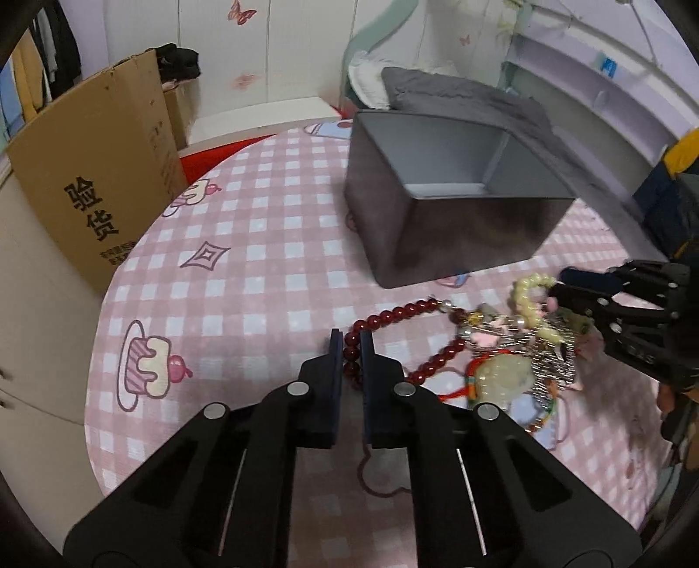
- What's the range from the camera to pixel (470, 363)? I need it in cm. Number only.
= 13.1
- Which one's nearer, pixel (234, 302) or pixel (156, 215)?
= pixel (234, 302)
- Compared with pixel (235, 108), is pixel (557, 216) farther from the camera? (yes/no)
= No.
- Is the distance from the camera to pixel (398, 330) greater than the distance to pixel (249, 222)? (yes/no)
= No.
